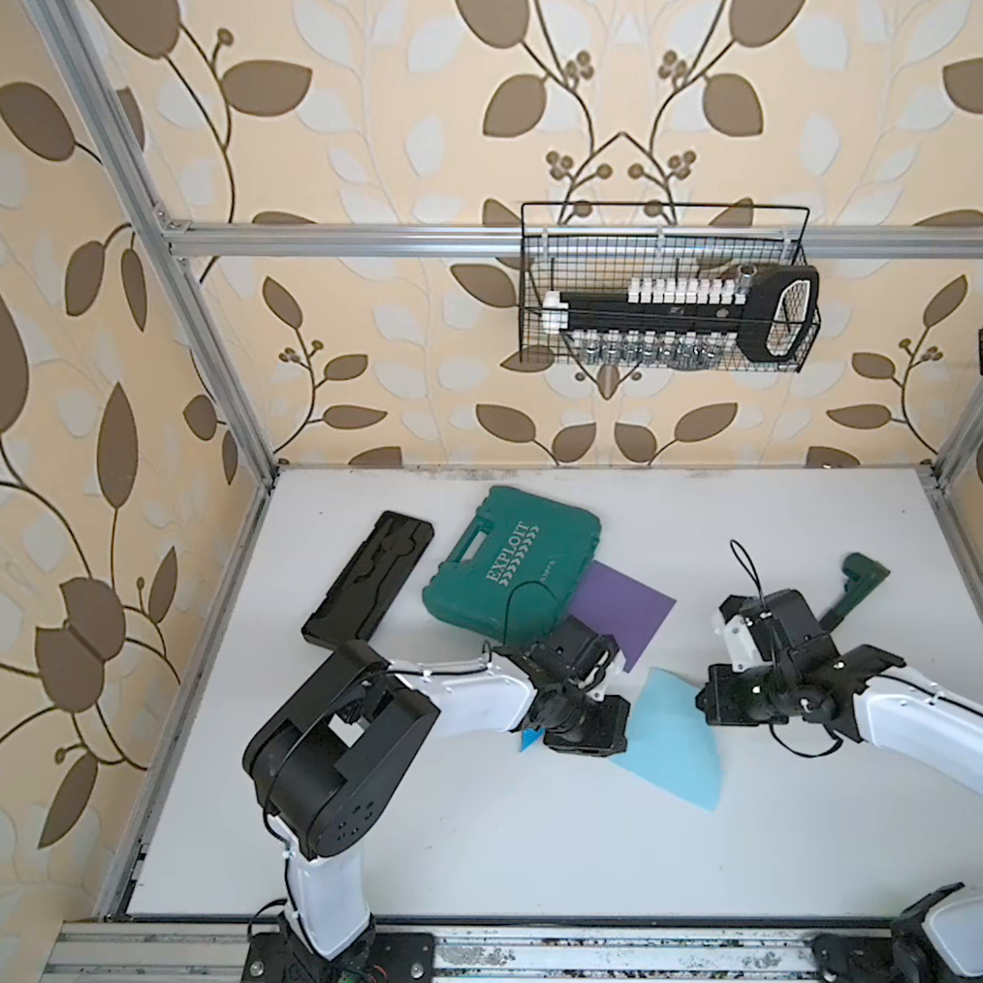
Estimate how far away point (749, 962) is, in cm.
75.5
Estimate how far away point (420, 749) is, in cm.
52.0
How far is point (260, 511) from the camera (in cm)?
125.1
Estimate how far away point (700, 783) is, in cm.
87.7
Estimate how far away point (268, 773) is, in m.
0.50
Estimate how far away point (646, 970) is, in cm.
75.9
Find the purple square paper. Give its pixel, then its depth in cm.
(611, 602), 109.5 cm
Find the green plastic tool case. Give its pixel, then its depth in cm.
(516, 571), 102.9 cm
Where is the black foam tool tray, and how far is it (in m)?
(356, 606), 1.037 m
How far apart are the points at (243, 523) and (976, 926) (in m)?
1.15
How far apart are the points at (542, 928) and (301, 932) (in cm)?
28.0
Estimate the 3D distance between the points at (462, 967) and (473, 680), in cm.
36.9
